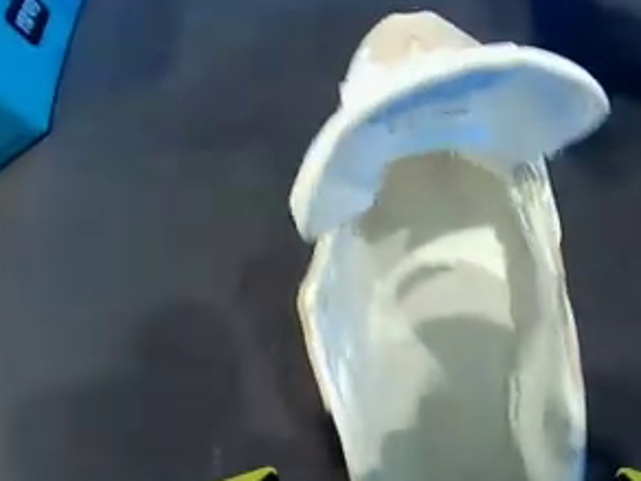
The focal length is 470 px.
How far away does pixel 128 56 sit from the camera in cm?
37.0

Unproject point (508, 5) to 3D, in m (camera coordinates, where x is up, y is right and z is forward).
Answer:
(0.173, 0.120, 0.283)

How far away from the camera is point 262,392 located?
24.9cm

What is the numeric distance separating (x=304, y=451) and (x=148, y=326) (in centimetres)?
12.7

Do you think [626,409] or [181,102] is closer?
[626,409]

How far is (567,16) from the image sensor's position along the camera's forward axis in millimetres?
268

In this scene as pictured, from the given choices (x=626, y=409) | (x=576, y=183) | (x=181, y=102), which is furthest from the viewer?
(x=181, y=102)

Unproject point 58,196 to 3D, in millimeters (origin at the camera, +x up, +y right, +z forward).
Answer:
(42, -224, 345)

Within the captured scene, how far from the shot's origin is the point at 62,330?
306 mm

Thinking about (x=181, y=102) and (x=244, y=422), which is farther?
(x=181, y=102)

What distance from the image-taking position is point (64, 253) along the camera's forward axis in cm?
32.4

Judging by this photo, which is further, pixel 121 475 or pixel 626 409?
pixel 121 475

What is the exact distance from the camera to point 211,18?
0.352 meters

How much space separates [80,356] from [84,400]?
0.099ft

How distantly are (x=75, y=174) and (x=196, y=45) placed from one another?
0.455 ft

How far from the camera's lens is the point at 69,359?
0.297m

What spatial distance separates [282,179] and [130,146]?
0.454 ft

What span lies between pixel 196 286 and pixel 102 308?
8.2 cm

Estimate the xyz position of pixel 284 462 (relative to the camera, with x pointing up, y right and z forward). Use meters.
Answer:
(-0.119, -0.025, 0.234)

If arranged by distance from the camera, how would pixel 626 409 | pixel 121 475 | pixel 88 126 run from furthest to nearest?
pixel 88 126
pixel 121 475
pixel 626 409

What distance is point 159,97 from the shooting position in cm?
33.9

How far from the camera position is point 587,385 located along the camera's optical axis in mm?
201
